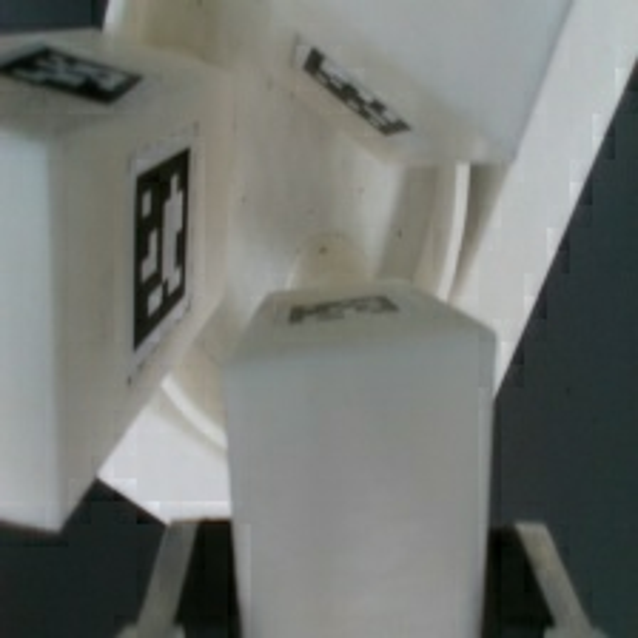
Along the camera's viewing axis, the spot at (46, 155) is 6 centimetres out.
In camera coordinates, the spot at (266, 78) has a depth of 14 centimetres.
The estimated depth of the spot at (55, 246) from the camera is 6 centimetres.
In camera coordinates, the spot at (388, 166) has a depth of 15 centimetres.
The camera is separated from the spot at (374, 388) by 7 centimetres.
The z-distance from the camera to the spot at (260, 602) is 7 centimetres.
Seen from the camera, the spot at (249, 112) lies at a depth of 14 centimetres.
